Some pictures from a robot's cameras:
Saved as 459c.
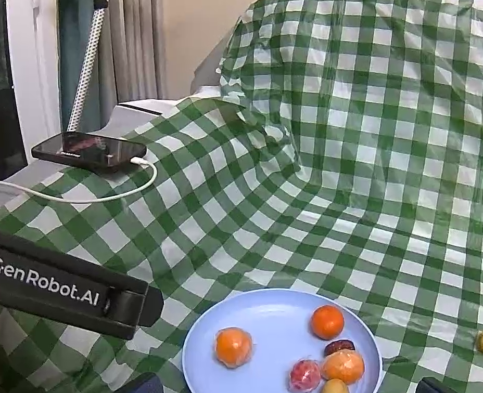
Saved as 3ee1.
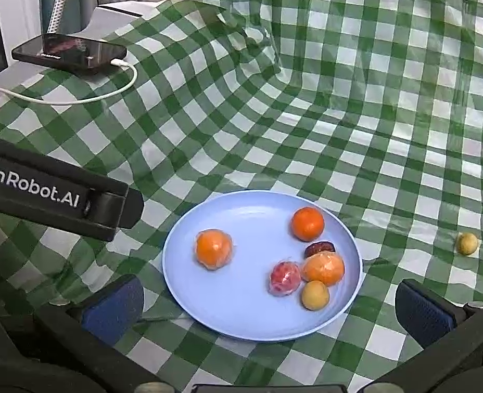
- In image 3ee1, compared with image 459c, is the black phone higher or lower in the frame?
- higher
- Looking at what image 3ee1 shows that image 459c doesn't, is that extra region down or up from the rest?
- down
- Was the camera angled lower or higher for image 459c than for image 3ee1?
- higher
